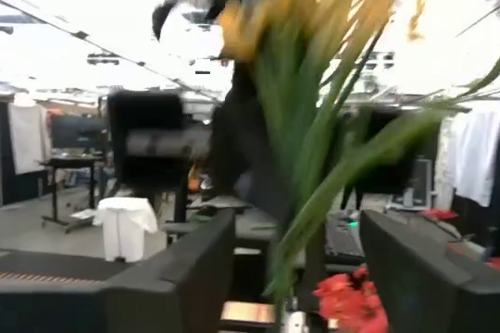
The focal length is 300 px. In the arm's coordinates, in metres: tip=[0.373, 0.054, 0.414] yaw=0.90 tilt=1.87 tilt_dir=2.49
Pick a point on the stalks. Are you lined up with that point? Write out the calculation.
Stalks: pixel (296, 185)
Spot straight below the gripper: (299, 221)
Offset right in the picture ≈ -0.001 m
Offset up in the picture ≈ 0.014 m
Picture right, in the arm's axes = (cos(yaw), sin(yaw)) = (cos(0.90), sin(0.90)) = (0.622, 0.783)
Picture up, in the arm's axes = (-sin(yaw), cos(yaw)) = (-0.783, 0.622)
Move = offset right × picture right + offset up × picture up = -0.001 × (0.622, 0.783) + 0.014 × (-0.783, 0.622) = (-0.012, 0.008) m
Goal = tip + move = (0.373, 0.054) + (-0.012, 0.008) = (0.361, 0.062) m
Length of the move = √((-0.012)² + 0.008²) = 0.014 m
Lined up (within 0.02 m)? 0.014 < 0.02, so yes
